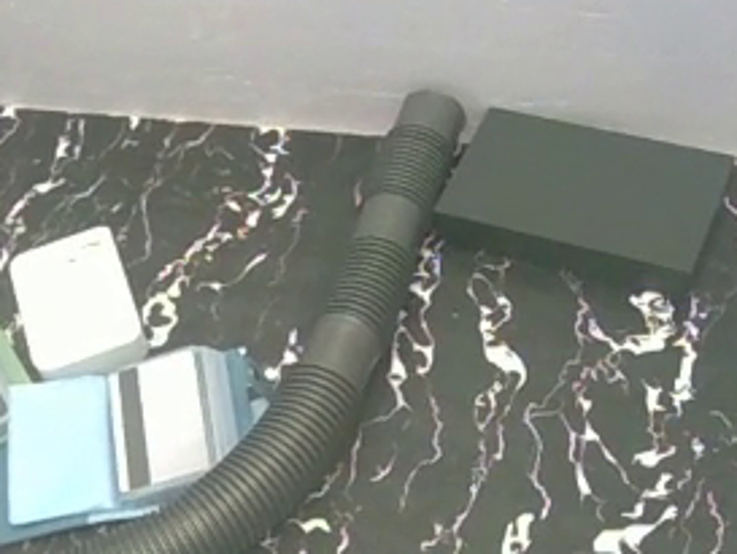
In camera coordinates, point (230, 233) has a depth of 78.3 cm.
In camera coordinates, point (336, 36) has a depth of 78.6 cm.
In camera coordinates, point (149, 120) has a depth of 86.5 cm.
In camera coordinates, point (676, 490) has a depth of 62.9 cm.
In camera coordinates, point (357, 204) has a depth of 78.9 cm.
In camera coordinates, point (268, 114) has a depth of 84.8 cm.
